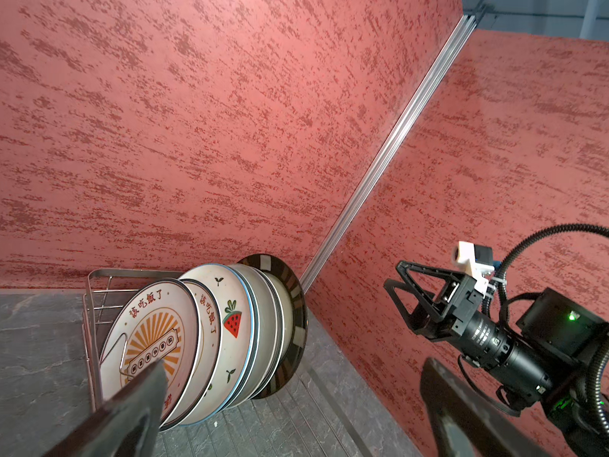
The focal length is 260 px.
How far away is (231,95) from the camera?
448 mm

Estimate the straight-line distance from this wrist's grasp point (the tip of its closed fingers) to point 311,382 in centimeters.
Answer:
57.5

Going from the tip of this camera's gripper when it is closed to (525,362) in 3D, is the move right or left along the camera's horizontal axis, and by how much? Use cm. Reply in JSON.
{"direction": "right", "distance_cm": 26.5}

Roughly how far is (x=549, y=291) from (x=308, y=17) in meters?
0.531

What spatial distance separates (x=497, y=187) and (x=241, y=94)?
0.650 m

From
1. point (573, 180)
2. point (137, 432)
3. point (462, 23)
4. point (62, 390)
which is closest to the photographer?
point (137, 432)

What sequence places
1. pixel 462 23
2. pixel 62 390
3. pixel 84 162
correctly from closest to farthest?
pixel 62 390, pixel 84 162, pixel 462 23

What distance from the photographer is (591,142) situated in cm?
57.9

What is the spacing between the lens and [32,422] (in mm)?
284

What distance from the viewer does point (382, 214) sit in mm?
840

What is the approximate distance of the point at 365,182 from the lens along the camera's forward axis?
2.837ft

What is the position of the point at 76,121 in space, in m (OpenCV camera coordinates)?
(-0.316, -0.139, 0.338)

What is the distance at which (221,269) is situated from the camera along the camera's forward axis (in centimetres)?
40.7

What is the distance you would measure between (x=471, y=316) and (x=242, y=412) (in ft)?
1.266

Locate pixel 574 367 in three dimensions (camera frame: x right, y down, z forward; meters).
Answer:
(0.300, 0.144, 0.300)

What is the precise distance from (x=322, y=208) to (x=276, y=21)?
1.575 ft

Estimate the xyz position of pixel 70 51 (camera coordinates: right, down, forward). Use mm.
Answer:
(-289, -204, 300)

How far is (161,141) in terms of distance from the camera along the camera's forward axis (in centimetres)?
41.7

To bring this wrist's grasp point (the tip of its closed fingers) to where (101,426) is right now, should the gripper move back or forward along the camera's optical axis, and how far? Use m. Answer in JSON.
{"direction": "back", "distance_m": 0.032}

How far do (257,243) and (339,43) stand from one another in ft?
1.563

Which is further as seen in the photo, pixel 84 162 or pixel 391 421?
pixel 391 421

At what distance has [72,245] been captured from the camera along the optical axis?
421 millimetres

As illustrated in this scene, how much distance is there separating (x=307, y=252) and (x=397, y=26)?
63.1 centimetres

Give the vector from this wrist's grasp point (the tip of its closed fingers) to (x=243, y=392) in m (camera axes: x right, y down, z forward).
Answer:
(-0.078, 0.156, 0.246)

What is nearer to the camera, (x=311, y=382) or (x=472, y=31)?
(x=311, y=382)

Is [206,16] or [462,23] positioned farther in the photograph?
[462,23]

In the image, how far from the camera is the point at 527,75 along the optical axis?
0.664m
